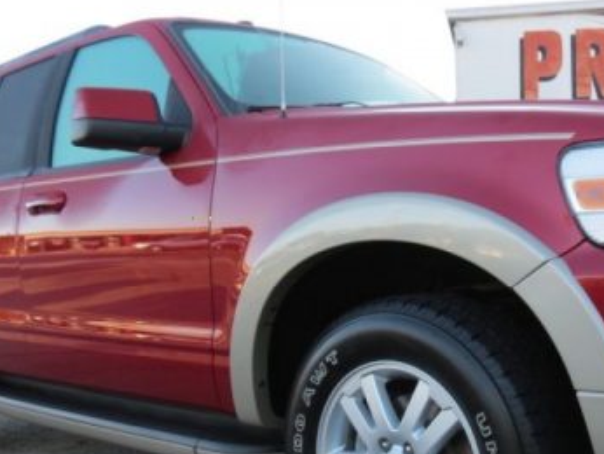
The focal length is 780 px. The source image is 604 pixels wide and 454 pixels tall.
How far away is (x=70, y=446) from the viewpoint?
4138 millimetres

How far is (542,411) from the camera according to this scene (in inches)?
66.8

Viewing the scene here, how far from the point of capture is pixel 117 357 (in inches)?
110

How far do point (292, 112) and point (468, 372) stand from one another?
3.45 feet

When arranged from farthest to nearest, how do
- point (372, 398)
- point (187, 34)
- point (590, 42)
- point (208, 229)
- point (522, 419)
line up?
point (590, 42), point (187, 34), point (208, 229), point (372, 398), point (522, 419)

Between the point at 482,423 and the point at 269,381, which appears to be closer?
the point at 482,423

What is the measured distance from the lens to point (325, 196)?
213cm

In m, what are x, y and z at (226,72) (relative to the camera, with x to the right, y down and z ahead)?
(-0.25, -0.53, 2.81)

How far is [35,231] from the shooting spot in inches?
126

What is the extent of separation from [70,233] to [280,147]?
1053 mm

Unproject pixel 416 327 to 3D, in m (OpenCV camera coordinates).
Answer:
(0.28, 0.25, 1.88)

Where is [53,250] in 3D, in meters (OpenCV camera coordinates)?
(-0.92, 0.09, 3.08)

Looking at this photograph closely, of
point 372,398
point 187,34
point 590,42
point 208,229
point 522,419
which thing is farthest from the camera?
point 590,42

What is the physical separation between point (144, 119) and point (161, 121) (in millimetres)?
64

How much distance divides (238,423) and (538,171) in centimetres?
129

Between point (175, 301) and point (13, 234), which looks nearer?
point (175, 301)

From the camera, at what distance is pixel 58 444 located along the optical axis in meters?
4.20

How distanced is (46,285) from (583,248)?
218cm

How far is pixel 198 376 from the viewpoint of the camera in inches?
98.3

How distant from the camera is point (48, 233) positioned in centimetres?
311

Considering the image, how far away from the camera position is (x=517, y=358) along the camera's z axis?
1.76 meters

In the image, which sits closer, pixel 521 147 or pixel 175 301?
pixel 521 147

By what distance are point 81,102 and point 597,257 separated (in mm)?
1581
